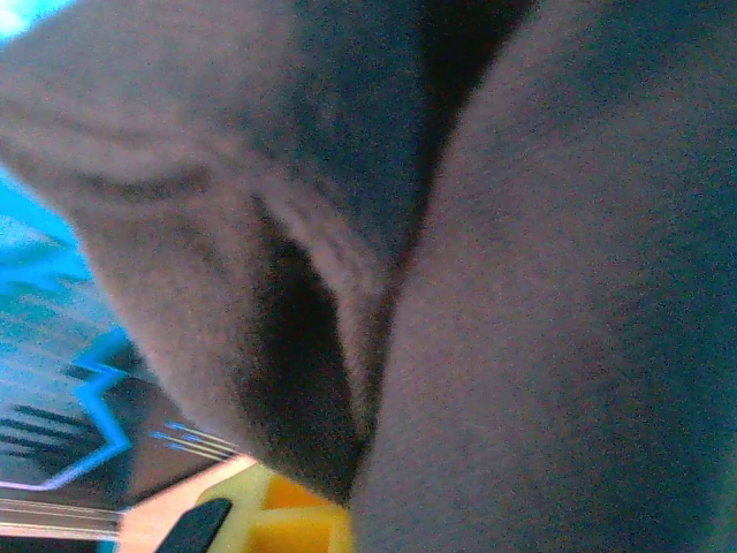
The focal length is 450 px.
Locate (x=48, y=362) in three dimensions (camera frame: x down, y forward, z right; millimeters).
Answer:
(85, 468, -337)

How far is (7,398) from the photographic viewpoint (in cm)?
50.6

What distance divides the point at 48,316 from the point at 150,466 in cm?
37.3

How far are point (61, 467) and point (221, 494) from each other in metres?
0.768

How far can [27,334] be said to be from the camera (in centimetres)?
43.2

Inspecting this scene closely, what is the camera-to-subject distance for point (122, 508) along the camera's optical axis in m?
0.812

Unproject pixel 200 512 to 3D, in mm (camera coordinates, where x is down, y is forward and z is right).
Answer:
(31, 60, -23)

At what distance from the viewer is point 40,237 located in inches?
13.79

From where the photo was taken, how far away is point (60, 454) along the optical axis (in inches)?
24.59

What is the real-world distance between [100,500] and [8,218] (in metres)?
0.641

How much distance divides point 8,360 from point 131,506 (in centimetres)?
47.2

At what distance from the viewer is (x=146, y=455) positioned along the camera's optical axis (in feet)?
2.165

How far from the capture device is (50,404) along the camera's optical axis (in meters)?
0.527

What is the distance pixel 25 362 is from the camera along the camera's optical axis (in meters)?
0.463

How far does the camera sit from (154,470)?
70.5 centimetres

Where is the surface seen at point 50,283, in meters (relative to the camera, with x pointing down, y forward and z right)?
(0.002, 0.388, -0.278)
